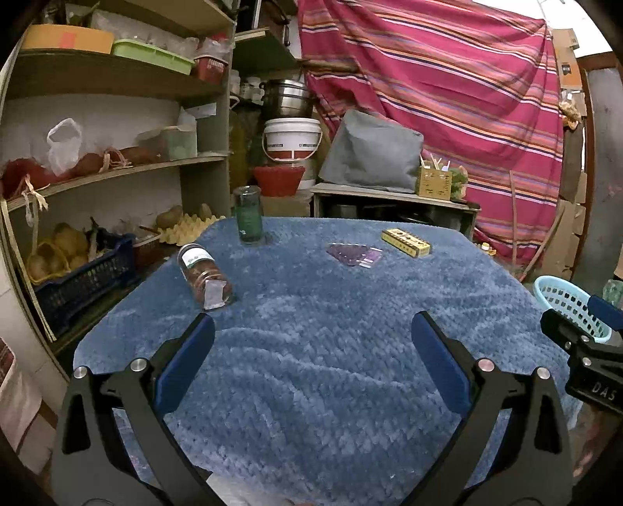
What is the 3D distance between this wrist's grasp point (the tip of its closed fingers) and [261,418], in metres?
0.12

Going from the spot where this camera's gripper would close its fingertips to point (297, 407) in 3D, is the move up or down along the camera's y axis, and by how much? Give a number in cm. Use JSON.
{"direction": "down", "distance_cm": 10.3}

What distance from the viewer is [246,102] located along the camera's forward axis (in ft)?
3.60

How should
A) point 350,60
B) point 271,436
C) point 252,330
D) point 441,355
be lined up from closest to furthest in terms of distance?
point 441,355 < point 271,436 < point 252,330 < point 350,60

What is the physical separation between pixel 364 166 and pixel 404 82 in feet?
2.04

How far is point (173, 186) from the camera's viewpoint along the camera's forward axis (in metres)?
0.93

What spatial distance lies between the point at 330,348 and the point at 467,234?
3.263 ft

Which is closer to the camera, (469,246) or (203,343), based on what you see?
(203,343)

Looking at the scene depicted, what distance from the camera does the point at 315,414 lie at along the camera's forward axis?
16.8 cm

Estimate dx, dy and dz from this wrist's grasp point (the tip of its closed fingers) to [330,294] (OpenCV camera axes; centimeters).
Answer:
(2.8, 3.3, 21.9)

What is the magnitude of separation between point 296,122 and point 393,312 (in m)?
1.04

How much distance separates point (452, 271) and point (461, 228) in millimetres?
711

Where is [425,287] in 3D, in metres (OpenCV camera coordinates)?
(0.188, 0.065, 0.364)

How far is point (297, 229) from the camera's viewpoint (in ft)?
1.97

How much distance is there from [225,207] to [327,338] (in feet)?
2.76

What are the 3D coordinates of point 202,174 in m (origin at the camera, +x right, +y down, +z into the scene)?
(-0.469, -0.317, 0.930)

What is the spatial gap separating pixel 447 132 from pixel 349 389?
141.9 cm

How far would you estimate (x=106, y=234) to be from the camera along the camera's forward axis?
1.700ft

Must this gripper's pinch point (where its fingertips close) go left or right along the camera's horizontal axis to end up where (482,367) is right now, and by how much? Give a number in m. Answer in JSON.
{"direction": "right", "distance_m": 0.060}

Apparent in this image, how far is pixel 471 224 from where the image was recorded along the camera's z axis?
2.954 ft

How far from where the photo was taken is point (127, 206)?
68.2cm

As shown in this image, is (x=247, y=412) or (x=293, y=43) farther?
(x=293, y=43)

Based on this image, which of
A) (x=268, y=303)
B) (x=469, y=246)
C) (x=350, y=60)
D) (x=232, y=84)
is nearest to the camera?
(x=268, y=303)

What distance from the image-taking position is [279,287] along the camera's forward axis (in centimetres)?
36.6

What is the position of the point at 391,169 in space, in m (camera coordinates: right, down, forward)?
(0.356, -0.348, 0.986)

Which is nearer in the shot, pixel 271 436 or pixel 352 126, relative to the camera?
pixel 271 436

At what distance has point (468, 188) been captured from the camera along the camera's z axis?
1.21 metres
